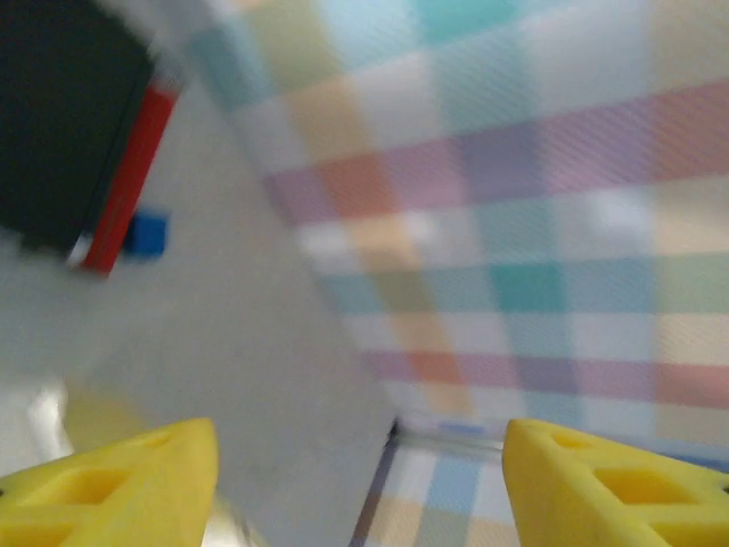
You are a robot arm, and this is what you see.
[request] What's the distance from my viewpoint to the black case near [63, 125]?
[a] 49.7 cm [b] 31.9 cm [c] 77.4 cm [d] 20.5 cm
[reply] [b]
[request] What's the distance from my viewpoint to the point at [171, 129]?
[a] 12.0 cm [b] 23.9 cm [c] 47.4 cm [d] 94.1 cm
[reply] [c]
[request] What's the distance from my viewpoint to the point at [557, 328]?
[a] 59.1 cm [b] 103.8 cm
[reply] [a]
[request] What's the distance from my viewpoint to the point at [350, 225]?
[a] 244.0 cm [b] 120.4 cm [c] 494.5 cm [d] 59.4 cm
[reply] [d]
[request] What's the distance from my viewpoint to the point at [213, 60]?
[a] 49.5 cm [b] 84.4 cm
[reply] [a]
